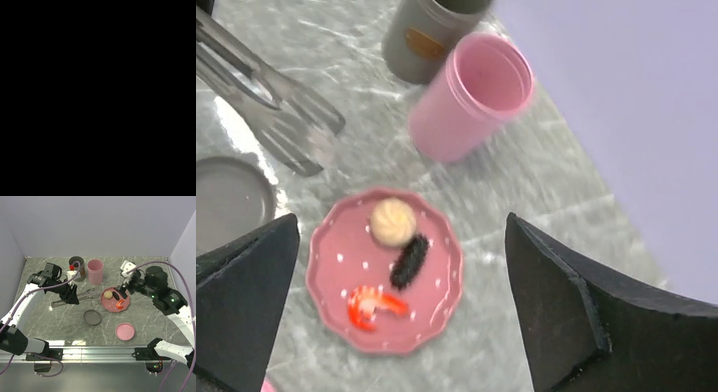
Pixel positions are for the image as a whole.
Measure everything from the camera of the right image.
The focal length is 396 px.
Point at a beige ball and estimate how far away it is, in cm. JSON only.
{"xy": [393, 223], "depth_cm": 47.3}
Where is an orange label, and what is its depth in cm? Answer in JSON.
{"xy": [428, 43], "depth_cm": 50.9}
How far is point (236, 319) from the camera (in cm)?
10.0
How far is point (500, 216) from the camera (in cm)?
57.7
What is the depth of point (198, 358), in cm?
8.2
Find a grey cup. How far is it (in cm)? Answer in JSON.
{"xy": [441, 12], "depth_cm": 46.2}
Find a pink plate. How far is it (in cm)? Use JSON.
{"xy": [436, 312], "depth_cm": 48.7}
